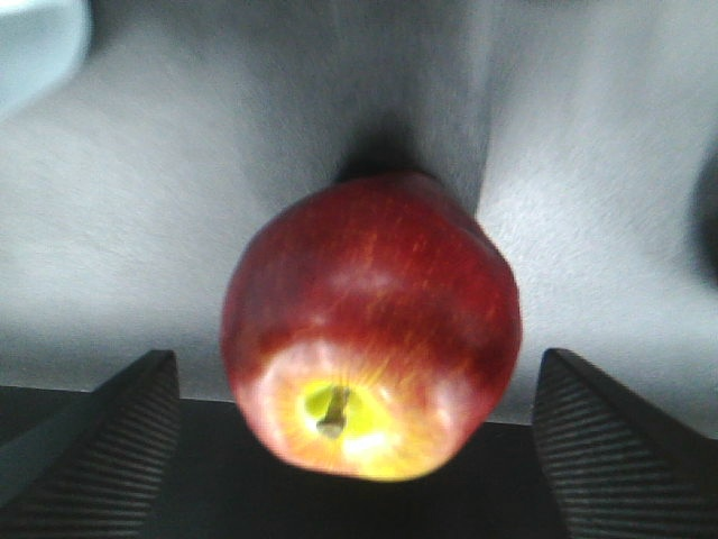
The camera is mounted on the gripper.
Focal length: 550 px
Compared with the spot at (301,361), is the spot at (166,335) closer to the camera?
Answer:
No.
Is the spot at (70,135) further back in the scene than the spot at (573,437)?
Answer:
Yes.
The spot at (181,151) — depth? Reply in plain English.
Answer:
Close to 19.0 centimetres.
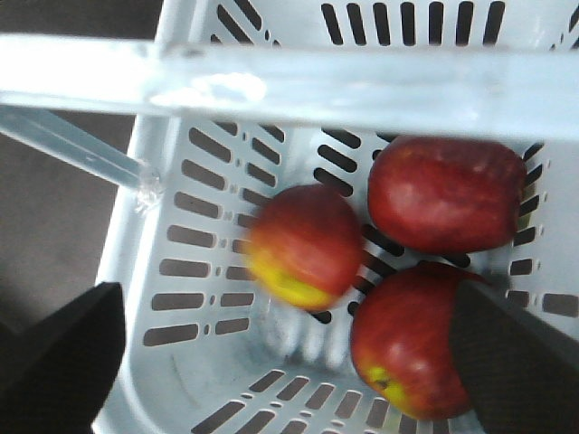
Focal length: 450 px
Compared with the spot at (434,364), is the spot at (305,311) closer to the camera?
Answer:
No.
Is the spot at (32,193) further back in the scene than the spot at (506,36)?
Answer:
Yes.
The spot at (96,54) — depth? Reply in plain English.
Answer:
Close to 10.0 centimetres.
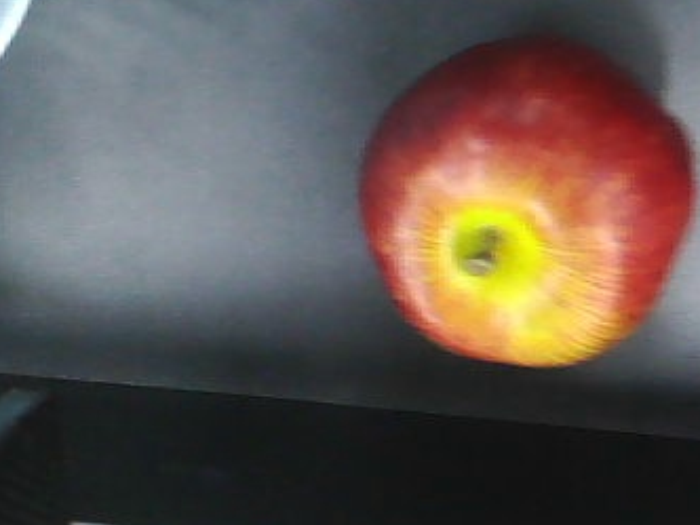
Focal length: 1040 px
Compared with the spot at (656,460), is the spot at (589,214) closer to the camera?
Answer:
Yes.
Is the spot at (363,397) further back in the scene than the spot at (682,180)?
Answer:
Yes.
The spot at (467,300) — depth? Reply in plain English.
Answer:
Close to 21.9 centimetres.
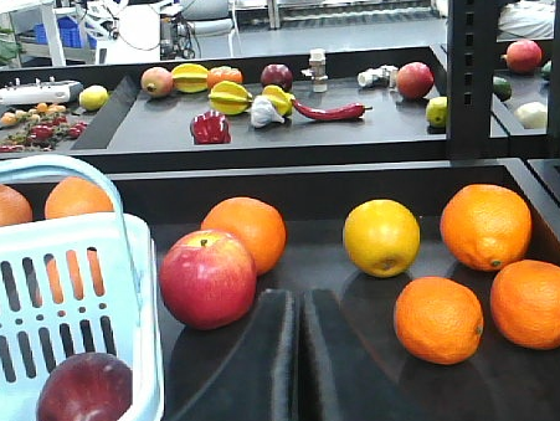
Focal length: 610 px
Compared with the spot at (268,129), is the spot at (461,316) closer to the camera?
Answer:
Yes.
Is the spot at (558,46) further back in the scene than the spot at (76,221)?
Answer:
Yes.
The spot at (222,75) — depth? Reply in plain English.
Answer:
Close to 143.9 centimetres.
